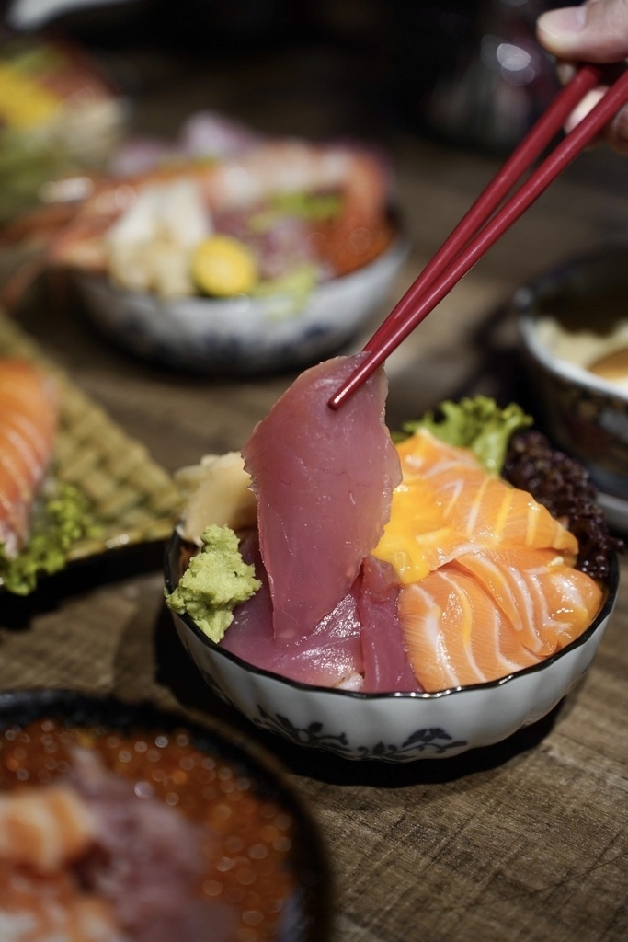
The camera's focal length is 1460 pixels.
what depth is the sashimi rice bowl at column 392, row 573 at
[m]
~0.436 meters
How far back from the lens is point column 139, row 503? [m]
~0.559 meters
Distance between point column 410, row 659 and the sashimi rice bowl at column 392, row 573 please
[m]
~0.026 meters
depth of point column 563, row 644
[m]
~0.443 meters
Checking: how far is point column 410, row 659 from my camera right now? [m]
~0.431 meters
